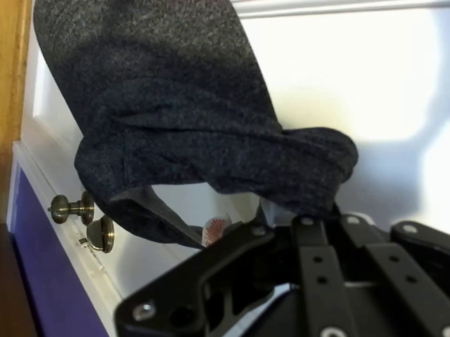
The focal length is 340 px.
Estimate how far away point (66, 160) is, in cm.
83.4
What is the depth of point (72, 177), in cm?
77.9
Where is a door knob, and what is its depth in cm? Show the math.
Location: (100, 228)
Endpoints: (100, 218), (100, 250)
Apparent size = 250 - 218 = 32 px
Real size ≈ 5.3 cm
Distance = focal length * real size / apparent size = 340 * 5.3 / 32 = 56.3 cm
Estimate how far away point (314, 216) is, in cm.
13.3
